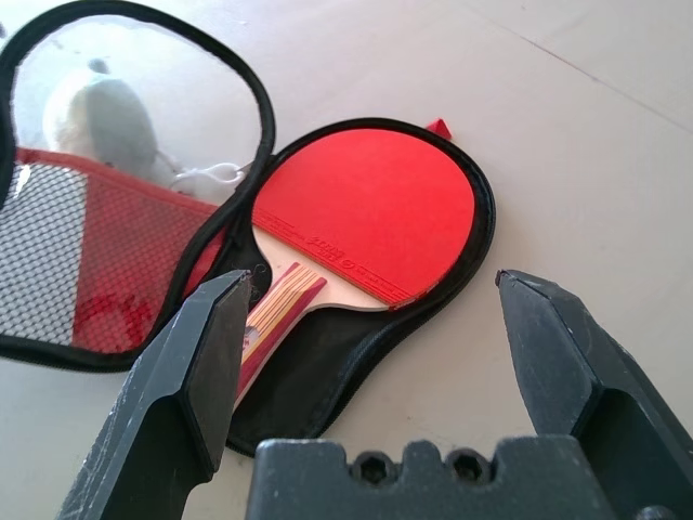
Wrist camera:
<question>What depth does the camera see the point at 205,473 at? Roughly is fine. Tell me briefly.</question>
<answer>Roughly 9 cm.</answer>
<question>In this picture, how far from the camera is the point at 299,242? Roughly is fine. Answer in a sentence.</question>
<answer>The depth is 29 cm.</answer>
<question>Can you measure the point at 340,169 to the point at 299,242? Roughly is fine. Answer in a sentence.</question>
<answer>They're about 8 cm apart.</answer>
<question>Is it the case that the point at 190,62 lies farther from the camera than the point at 454,320?</question>
<answer>Yes</answer>
<question>distance the point at 205,473 and the point at 190,62
Roughly is fine. Tell me briefly.</question>
<answer>Around 44 cm.</answer>
<question>Checking: how far is the point at 119,222 from my camera right now? Roughly is fine. Tell me briefly.</question>
<answer>26 cm from the camera.</answer>
